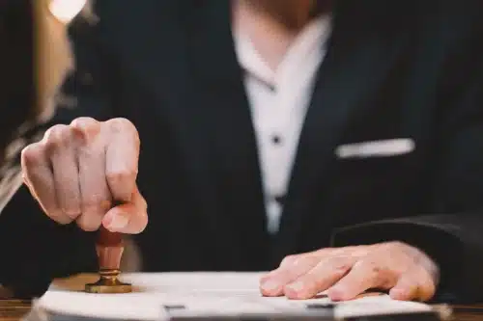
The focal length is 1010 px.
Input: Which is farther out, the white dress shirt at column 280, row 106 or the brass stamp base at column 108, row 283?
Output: white dress shirt
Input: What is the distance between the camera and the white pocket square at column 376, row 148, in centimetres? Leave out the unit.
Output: 123.2
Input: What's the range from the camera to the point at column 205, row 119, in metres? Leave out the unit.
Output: 1.236
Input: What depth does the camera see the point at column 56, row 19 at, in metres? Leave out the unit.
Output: 1.590
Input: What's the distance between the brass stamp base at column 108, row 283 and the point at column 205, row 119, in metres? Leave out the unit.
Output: 0.476
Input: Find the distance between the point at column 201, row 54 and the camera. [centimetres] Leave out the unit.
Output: 123.7
